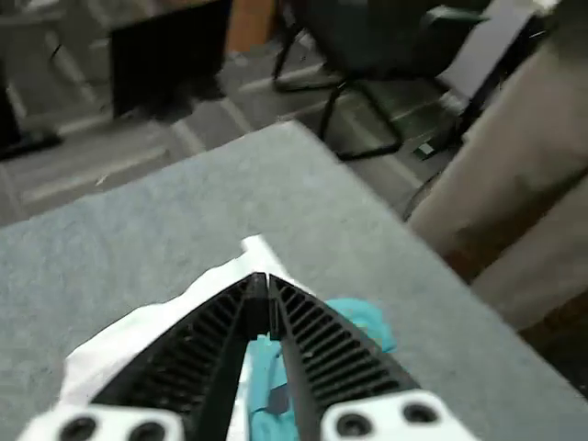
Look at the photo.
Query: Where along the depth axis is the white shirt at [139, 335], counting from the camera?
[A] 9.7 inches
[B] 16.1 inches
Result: B
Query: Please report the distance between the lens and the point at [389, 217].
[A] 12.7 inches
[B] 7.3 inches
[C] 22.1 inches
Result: C
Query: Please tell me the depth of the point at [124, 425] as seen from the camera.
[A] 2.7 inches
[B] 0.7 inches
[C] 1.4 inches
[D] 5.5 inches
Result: A
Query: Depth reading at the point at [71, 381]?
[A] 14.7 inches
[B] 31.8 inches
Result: A
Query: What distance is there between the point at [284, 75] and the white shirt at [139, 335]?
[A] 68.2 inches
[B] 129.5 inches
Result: A
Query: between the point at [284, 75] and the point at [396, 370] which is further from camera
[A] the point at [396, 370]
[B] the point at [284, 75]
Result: B
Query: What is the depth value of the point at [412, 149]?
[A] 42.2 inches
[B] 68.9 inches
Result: B
